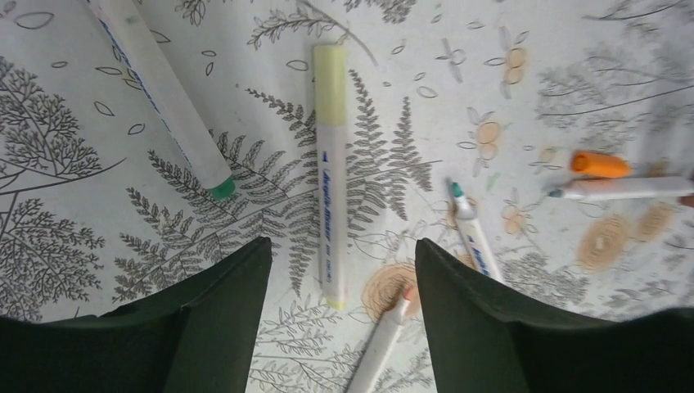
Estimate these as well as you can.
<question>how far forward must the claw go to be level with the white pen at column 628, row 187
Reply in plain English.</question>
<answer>58 millimetres ahead.</answer>
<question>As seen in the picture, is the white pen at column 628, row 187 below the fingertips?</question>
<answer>No.</answer>
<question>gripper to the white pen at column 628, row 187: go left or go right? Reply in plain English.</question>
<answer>The answer is right.</answer>
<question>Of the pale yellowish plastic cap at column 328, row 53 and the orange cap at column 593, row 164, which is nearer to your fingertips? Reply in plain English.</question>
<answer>Should be the pale yellowish plastic cap.</answer>
